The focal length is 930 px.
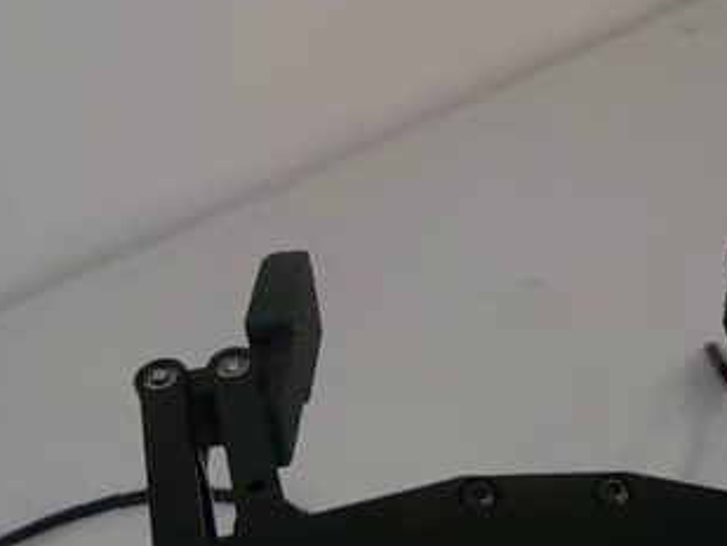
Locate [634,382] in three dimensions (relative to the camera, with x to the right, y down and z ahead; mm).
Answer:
(105, 42, 351)

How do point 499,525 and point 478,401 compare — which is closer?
point 499,525

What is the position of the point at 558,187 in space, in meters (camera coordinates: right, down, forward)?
(0.103, -0.045, 0.478)

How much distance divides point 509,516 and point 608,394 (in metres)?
0.252

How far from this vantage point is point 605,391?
35.0cm

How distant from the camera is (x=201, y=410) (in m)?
0.152

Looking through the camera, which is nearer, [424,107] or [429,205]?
[429,205]

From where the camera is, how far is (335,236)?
48.7cm

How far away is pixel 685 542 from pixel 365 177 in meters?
0.441

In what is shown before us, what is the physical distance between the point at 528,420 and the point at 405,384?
0.056 metres

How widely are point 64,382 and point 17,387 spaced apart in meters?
0.022

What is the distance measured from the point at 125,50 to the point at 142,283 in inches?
4.59

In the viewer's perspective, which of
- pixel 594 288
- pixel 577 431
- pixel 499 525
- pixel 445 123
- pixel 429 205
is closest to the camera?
pixel 499 525

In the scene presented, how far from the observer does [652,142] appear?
0.496m

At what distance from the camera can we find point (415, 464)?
1.130 feet

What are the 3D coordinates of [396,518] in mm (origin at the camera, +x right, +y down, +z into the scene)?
(4, 29, 111)

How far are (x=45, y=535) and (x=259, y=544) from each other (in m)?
0.279

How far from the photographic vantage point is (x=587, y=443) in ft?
1.089

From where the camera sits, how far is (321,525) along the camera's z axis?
11.2cm

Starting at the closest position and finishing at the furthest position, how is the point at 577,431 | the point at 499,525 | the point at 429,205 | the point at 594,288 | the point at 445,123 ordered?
the point at 499,525, the point at 577,431, the point at 594,288, the point at 429,205, the point at 445,123

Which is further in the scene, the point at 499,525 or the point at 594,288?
the point at 594,288

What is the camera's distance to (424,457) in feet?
1.137

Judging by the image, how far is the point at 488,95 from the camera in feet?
1.931
